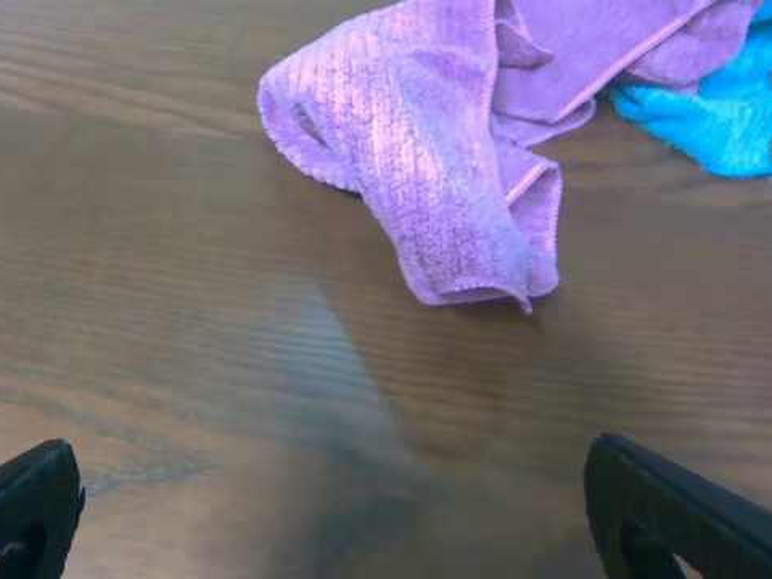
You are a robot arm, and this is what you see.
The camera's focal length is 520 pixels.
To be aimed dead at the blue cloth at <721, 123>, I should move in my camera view up.
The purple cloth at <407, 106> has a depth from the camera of 21.4 cm.
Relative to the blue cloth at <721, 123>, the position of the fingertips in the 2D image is lower.
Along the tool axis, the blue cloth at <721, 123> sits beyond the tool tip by 23.6 cm.
